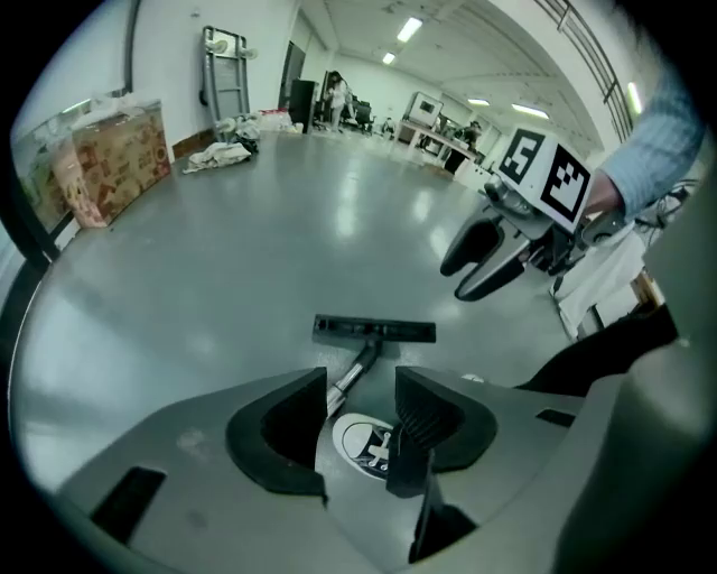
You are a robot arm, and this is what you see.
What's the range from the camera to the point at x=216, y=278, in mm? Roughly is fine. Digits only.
365
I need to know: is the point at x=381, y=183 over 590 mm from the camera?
Yes.
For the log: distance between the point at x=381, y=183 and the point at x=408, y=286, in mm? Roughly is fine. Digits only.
847
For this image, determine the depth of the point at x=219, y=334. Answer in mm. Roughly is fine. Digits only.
295
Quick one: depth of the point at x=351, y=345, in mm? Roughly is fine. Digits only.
364
